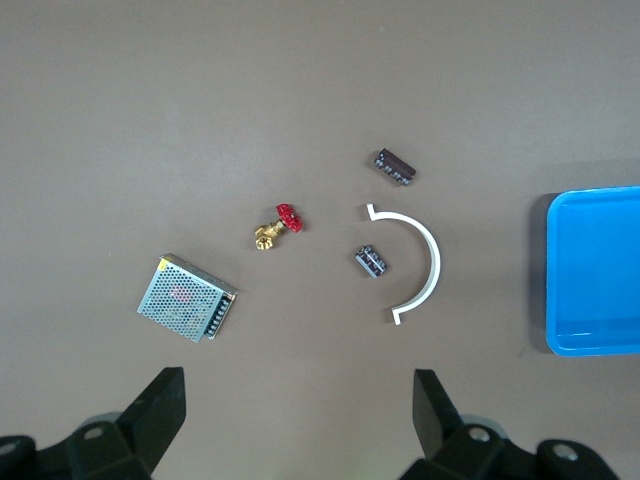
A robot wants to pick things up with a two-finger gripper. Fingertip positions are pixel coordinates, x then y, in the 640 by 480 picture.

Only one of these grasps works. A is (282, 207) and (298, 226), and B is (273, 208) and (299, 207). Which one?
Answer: B

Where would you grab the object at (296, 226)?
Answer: [[280, 223], [301, 210]]

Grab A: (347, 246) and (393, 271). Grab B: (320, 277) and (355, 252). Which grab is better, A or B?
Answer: A

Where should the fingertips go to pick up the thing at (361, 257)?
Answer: [[358, 270], [381, 250]]

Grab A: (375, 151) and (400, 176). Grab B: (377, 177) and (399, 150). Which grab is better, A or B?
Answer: B

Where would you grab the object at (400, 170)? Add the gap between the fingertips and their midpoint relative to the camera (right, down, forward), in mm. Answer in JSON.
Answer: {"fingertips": [[383, 180], [402, 154]], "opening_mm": 49, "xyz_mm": [109, -119, 603]}

